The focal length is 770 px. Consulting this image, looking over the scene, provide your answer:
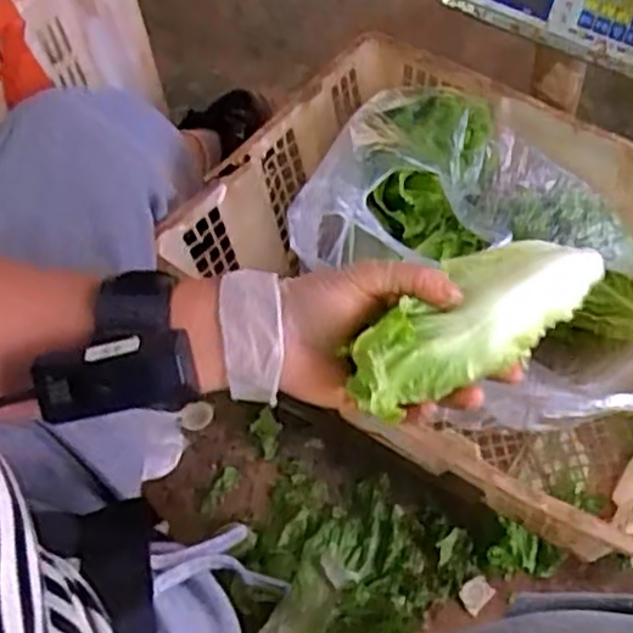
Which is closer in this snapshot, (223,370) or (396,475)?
(223,370)

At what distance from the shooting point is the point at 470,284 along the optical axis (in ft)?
1.383

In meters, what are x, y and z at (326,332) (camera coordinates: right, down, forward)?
(0.007, 0.009, 0.418)

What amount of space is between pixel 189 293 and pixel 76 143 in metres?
0.215

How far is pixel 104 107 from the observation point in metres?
0.620

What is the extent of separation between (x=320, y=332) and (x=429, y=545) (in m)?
0.417

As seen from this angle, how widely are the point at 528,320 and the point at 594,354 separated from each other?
0.349 metres

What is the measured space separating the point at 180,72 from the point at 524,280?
0.820 metres

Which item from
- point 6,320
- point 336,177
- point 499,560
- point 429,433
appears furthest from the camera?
point 499,560

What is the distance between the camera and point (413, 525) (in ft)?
2.520

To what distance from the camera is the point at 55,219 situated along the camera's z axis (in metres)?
0.572

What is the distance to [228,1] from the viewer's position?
123.4cm

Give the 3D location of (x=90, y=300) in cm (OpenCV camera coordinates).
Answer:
(-11.1, -0.8, 42.2)

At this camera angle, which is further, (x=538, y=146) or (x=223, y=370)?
(x=538, y=146)

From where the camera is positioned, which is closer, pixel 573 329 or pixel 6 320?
pixel 6 320

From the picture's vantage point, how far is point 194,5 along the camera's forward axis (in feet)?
4.080

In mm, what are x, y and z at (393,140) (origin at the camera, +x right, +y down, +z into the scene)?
(67, -148, 649)

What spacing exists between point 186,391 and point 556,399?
0.294 metres

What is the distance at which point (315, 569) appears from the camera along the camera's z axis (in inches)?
29.60

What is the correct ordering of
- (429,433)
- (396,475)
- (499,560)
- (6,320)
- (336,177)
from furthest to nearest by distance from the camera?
(396,475)
(499,560)
(336,177)
(429,433)
(6,320)

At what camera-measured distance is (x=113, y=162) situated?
59.4 cm

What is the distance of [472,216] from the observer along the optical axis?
67.0 centimetres

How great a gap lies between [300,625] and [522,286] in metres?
0.460
